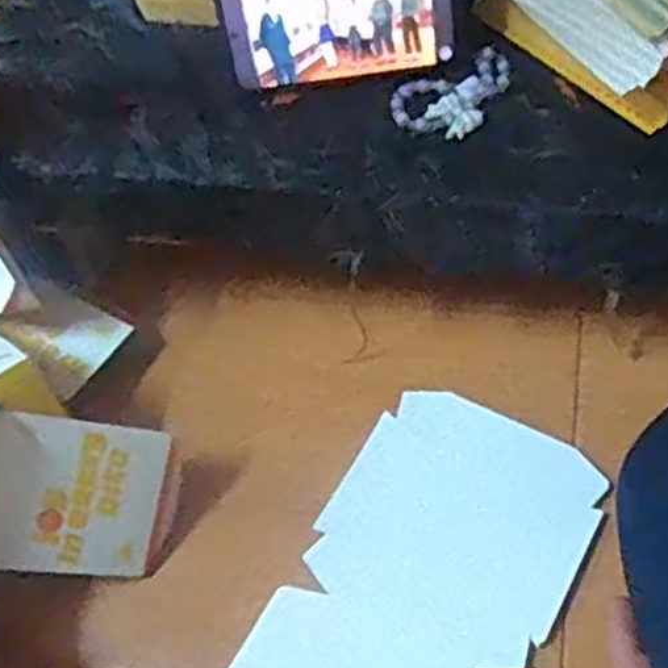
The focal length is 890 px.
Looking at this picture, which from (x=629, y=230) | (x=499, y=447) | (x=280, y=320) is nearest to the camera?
(x=629, y=230)

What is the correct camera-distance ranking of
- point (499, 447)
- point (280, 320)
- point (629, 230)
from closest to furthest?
point (629, 230), point (499, 447), point (280, 320)

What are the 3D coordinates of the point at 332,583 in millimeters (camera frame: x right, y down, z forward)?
(-2, 177, 617)

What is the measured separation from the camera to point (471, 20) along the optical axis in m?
0.683

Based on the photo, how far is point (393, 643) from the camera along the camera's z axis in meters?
0.588

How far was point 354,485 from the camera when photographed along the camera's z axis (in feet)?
2.135

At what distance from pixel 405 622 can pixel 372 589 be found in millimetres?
33

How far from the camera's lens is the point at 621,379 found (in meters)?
0.678

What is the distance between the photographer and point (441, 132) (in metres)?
0.618

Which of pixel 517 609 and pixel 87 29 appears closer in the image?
pixel 517 609

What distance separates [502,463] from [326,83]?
11.85 inches

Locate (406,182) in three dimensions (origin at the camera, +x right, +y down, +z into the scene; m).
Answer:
(0.051, -0.102, 0.617)

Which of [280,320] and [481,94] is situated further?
[280,320]

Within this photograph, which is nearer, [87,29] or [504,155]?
[504,155]

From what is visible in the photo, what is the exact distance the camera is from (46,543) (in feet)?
1.975

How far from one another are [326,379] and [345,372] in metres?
0.016

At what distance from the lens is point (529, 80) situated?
2.080 feet

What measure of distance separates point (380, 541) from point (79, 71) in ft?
1.321

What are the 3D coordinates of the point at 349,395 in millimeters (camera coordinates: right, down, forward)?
(13, 50, 710)

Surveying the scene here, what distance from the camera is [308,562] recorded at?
0.625m

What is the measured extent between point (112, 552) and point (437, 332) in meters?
0.306

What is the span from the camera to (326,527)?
636 mm

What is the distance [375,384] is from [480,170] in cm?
19.5
